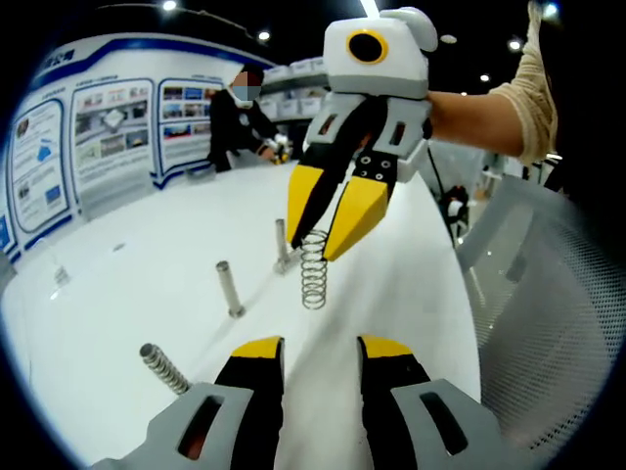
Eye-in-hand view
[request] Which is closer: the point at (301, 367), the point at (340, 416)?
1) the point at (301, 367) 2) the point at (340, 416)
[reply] 2) the point at (340, 416)
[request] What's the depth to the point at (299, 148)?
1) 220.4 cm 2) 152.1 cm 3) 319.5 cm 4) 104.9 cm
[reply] 1) 220.4 cm
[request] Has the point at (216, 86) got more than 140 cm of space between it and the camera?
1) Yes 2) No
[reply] 1) Yes
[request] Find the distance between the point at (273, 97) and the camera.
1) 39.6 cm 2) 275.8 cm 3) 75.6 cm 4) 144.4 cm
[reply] 2) 275.8 cm
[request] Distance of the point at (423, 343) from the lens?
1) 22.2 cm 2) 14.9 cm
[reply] 2) 14.9 cm
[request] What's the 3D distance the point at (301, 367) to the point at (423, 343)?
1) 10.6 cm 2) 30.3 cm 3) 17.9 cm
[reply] 1) 10.6 cm
